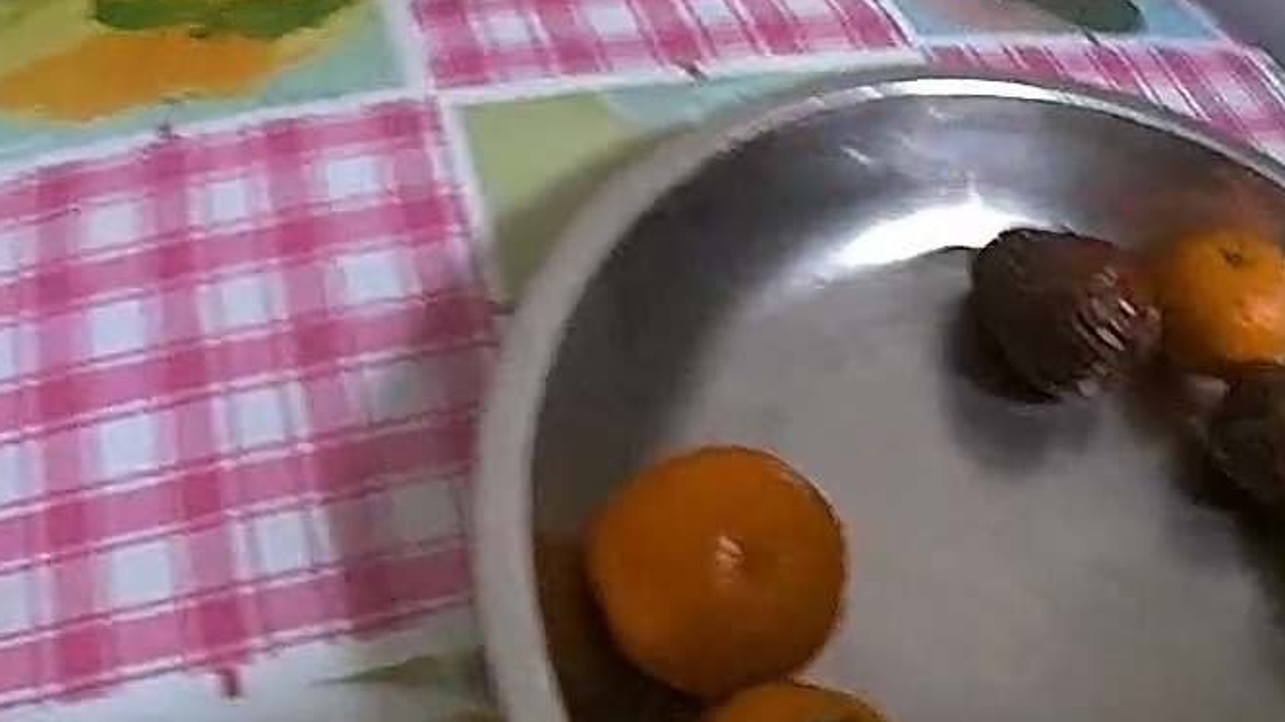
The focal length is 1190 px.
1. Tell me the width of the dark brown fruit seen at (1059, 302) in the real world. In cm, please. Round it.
3 cm
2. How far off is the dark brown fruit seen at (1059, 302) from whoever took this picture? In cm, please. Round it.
23 cm
